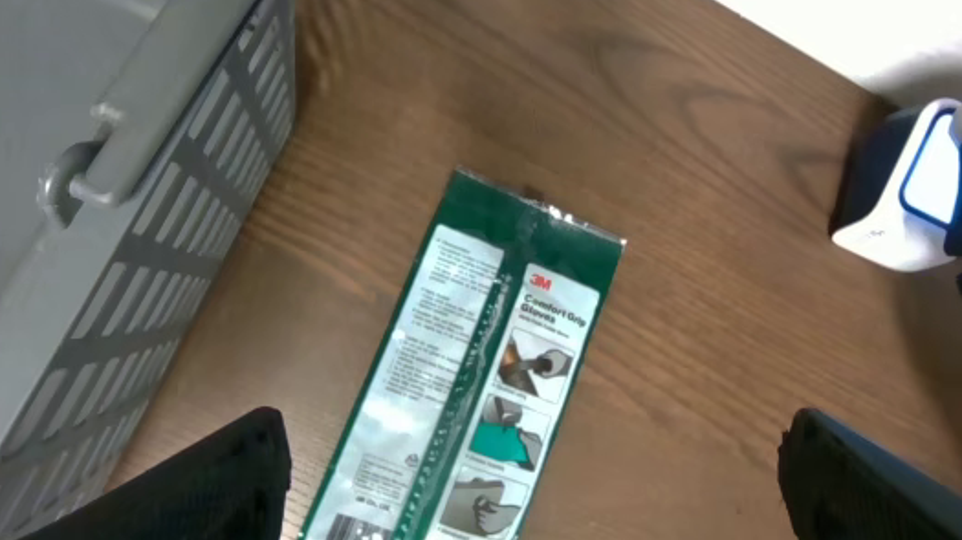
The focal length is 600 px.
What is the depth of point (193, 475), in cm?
7.1
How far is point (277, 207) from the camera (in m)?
0.406
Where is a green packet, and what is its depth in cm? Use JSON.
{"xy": [449, 432], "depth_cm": 39.6}
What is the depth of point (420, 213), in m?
0.430
